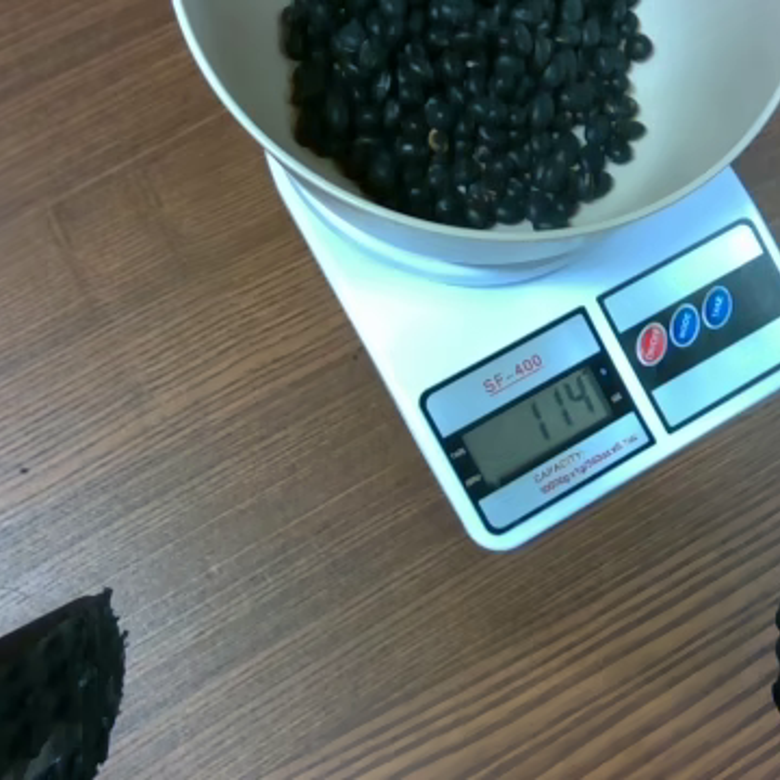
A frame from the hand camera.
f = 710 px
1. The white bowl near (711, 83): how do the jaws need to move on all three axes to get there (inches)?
The three-part move needed to put the fingertips on the white bowl is 3.0 in right, 2.5 in up and 6.5 in forward.
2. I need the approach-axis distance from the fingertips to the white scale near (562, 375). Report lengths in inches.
Counting only the direction the gripper points, the white scale is ahead of the jaw tips by 6.1 in.
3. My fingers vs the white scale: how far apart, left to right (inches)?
For the fingers to line up with the white scale, the hand should shift 1.3 in right.
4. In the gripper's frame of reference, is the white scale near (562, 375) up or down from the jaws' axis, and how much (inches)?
The up/down offset of the white scale near (562, 375) from the tool axis, in the gripper's own frame, is 1.3 in down.
